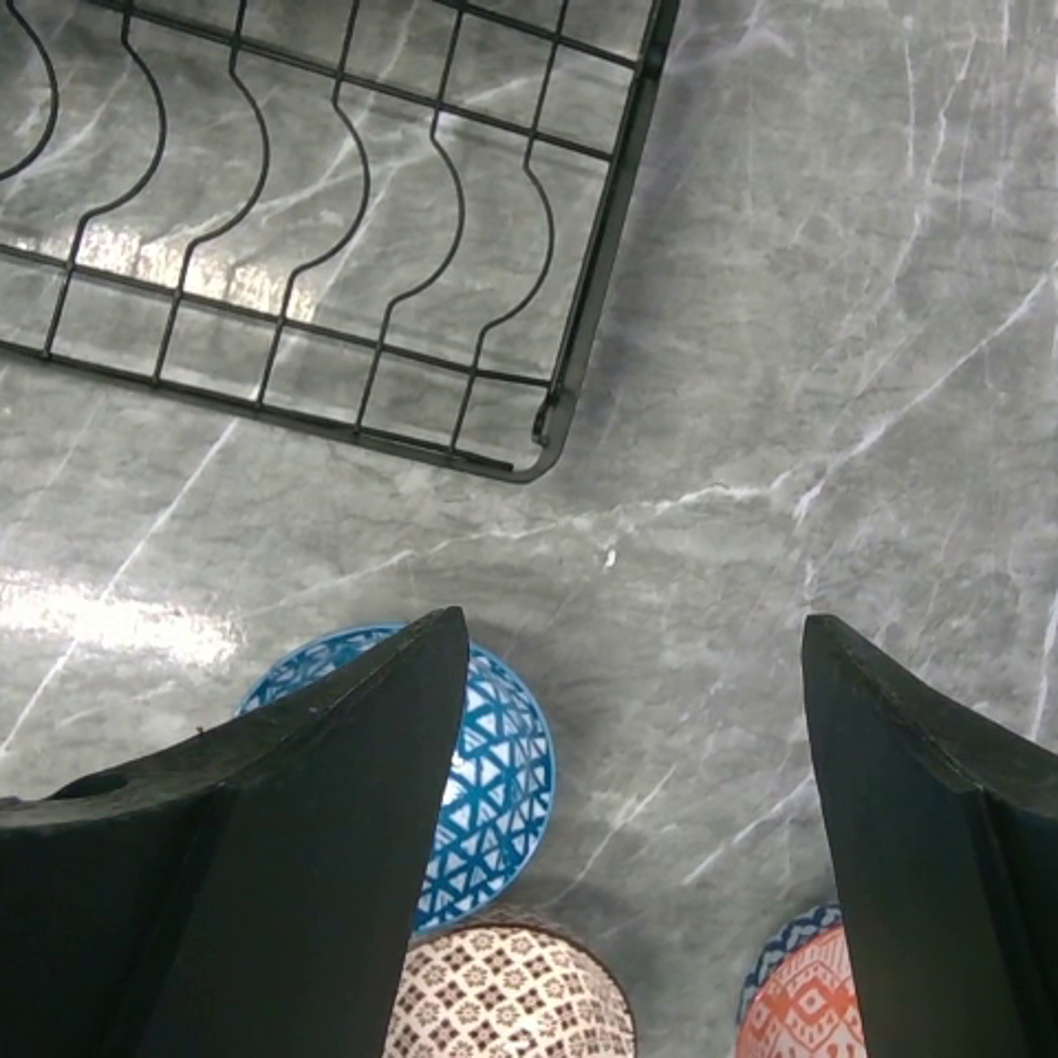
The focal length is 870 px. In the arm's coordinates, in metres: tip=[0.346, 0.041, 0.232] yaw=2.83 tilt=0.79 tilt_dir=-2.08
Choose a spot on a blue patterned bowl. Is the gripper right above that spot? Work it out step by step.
Blue patterned bowl: pixel (494, 772)
Where the gripper would land: (552, 514)
Gap right in the image ≈ -0.026 m
Gap up in the image ≈ -0.099 m
Image right, in the arm's axes = (cos(yaw), sin(yaw)) = (cos(2.83), sin(2.83)) = (-0.952, 0.307)
Image up, in the arm's axes = (-sin(yaw), cos(yaw)) = (-0.307, -0.952)
Move = gap right * image right + gap up * image up = -0.026 * (-0.952, 0.307) + (-0.099) * (-0.307, -0.952) = (0.055, 0.086) m
New position = tip + move = (0.346, 0.041) + (0.055, 0.086) = (0.401, 0.127) m
Length of the move = sqrt(0.055^2 + 0.086^2) = 0.102 m
Lined up (within 0.02 m)? 0.102 >= 0.02, so no
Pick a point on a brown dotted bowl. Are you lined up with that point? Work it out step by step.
Brown dotted bowl: pixel (516, 999)
Where the gripper would land: (552, 514)
Gap right in the image ≈ -0.019 m
Gap up in the image ≈ -0.178 m
Image right, in the arm's axes = (cos(yaw), sin(yaw)) = (cos(2.83), sin(2.83)) = (-0.952, 0.307)
Image up, in the arm's axes = (-sin(yaw), cos(yaw)) = (-0.307, -0.952)
Move = gap right * image right + gap up * image up = -0.019 * (-0.952, 0.307) + (-0.178) * (-0.307, -0.952) = (0.073, 0.164) m
New position = tip + move = (0.346, 0.041) + (0.073, 0.164) = (0.419, 0.205) m
Length of the move = sqrt(0.073^2 + 0.164^2) = 0.180 m
Lined up (within 0.02 m)? 0.180 >= 0.02, so no
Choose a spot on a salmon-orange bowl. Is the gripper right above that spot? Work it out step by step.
Salmon-orange bowl: pixel (812, 1006)
Where the gripper would land: (552, 514)
Gap right in the image ≈ 0.103 m
Gap up in the image ≈ -0.204 m
Image right, in the arm's axes = (cos(yaw), sin(yaw)) = (cos(2.83), sin(2.83)) = (-0.952, 0.307)
Image up, in the arm's axes = (-sin(yaw), cos(yaw)) = (-0.307, -0.952)
Move = gap right * image right + gap up * image up = 0.103 * (-0.952, 0.307) + (-0.204) * (-0.307, -0.952) = (-0.035, 0.226) m
New position = tip + move = (0.346, 0.041) + (-0.035, 0.226) = (0.311, 0.267) m
Length of the move = sqrt((-0.035)^2 + 0.226^2) = 0.229 m
Lined up (within 0.02 m)? 0.229 >= 0.02, so no
